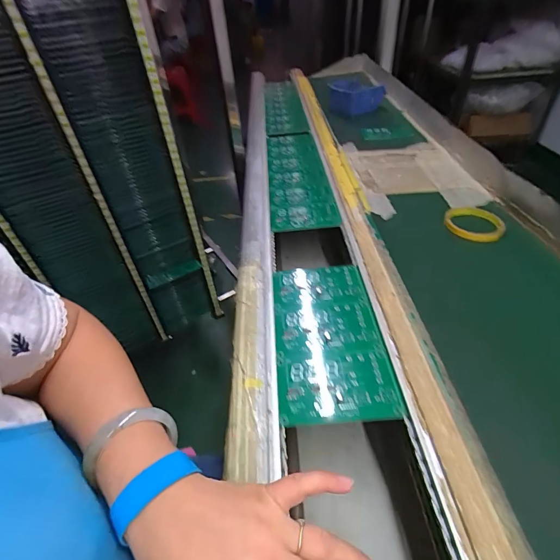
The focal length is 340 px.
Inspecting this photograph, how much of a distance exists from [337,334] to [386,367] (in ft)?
0.217

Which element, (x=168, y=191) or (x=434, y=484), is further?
(x=168, y=191)

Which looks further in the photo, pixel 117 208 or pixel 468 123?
pixel 468 123

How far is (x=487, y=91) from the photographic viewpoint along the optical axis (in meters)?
2.013

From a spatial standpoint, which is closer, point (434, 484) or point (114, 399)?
point (434, 484)

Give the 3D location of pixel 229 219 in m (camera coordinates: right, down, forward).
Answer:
(-0.351, -0.415, 2.320)

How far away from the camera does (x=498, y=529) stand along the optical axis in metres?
0.243

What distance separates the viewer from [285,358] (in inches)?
14.83

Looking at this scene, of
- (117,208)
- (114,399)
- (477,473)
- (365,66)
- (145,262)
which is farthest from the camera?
(365,66)

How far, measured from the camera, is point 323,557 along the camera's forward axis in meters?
0.212

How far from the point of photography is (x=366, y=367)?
1.190 feet

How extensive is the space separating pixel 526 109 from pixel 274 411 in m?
2.632

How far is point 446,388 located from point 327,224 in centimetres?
34.0

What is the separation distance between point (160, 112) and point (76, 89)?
0.554ft

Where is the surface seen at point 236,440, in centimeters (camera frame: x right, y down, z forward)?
(-4.0, 14.6, 30.5)

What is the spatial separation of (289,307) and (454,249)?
0.288 m

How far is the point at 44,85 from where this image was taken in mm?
639

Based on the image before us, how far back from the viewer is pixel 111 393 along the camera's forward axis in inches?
12.12

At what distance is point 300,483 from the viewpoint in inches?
9.11

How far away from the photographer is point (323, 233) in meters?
0.717

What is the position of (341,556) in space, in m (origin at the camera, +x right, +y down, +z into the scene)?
(0.040, 0.177, 0.216)

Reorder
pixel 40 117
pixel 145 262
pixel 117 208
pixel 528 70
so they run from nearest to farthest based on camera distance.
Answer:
pixel 40 117
pixel 117 208
pixel 145 262
pixel 528 70

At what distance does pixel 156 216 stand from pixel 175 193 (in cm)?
7.8
